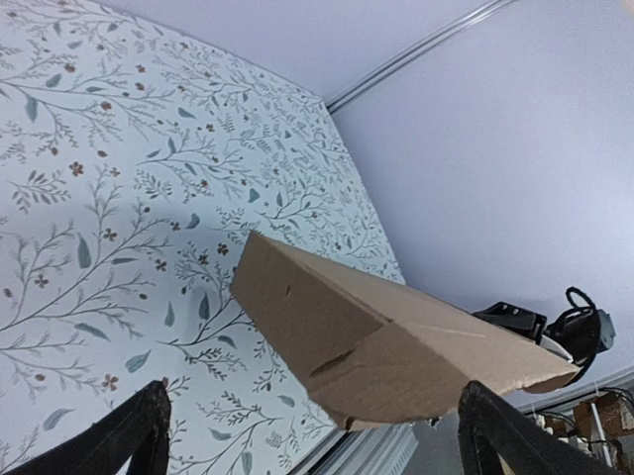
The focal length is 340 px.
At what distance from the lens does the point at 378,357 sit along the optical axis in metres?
0.15

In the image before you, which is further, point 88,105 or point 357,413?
point 88,105

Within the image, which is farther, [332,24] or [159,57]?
[332,24]

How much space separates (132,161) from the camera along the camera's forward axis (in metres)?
0.34

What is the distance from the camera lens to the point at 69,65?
0.31 m

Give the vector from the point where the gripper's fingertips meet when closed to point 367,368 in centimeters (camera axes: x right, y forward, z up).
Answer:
(2.5, 5.8, -1.2)

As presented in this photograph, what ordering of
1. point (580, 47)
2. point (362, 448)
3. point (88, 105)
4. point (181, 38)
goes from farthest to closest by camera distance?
point (580, 47)
point (181, 38)
point (362, 448)
point (88, 105)

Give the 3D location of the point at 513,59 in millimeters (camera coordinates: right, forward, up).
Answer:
(521, 698, 451)

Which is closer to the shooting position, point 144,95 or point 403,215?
point 144,95

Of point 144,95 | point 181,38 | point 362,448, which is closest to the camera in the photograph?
point 144,95

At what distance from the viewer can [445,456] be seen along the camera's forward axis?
0.62 meters

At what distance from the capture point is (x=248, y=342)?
0.37 meters

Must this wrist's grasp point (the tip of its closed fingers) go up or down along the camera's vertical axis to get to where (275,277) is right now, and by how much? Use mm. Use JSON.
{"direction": "up", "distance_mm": 21}

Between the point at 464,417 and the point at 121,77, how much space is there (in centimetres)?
49.4

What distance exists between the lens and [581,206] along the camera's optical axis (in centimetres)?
63.1

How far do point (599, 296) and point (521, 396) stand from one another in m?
0.33

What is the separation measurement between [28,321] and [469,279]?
0.86 m

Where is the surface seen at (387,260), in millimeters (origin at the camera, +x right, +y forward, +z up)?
(178, 801, -68)

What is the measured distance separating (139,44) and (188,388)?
0.49 meters

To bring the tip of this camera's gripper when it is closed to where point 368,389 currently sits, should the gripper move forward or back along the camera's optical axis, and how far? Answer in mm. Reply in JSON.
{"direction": "forward", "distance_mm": 52}

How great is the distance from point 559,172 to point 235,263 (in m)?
0.75

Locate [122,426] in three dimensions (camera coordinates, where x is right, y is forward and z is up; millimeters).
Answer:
(-47, 65, -48)

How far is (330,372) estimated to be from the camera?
165 millimetres

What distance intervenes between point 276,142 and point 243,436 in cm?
49.8

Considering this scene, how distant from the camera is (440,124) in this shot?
0.82 m

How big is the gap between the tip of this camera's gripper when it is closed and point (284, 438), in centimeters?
31.5

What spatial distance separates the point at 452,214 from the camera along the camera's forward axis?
0.82 metres
